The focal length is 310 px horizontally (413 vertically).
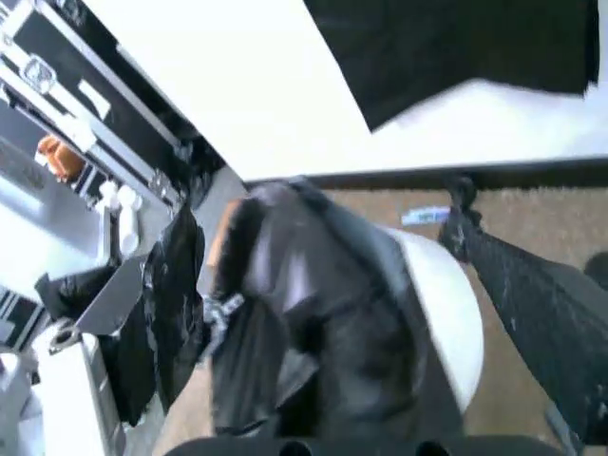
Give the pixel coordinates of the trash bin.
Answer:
(442, 303)

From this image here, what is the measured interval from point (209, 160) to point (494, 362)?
116.1 centimetres

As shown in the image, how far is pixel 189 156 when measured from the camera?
1290 millimetres

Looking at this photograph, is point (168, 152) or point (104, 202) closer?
point (168, 152)

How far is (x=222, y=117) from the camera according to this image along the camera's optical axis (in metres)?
0.849

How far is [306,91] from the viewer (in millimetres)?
635

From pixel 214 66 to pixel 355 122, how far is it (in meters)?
0.338

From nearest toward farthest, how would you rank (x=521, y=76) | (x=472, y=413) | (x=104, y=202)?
(x=521, y=76)
(x=472, y=413)
(x=104, y=202)

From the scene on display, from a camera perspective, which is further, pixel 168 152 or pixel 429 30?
pixel 168 152

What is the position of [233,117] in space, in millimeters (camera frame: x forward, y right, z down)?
(825, -180, -225)

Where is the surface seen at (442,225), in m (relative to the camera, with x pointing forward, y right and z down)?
(0.629, 0.289, -0.007)

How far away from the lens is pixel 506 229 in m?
0.552

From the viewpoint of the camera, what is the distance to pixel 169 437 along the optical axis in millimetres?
865

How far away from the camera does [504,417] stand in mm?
452

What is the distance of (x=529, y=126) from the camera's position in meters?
0.475

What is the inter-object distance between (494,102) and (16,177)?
2015mm

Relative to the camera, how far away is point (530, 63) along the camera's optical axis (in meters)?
0.367

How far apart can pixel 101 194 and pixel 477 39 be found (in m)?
2.555
